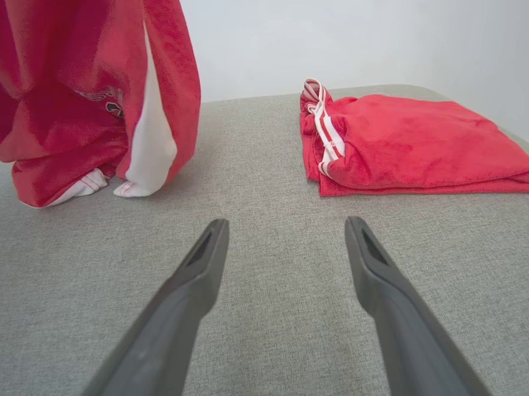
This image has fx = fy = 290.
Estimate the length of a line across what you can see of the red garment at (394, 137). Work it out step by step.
Real span: about 19.9 cm
Edges: (302, 137), (508, 137)
Span in pixels = 508 - 302 = 206 px
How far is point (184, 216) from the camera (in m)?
0.23
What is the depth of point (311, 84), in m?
0.34
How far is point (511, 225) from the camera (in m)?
0.22
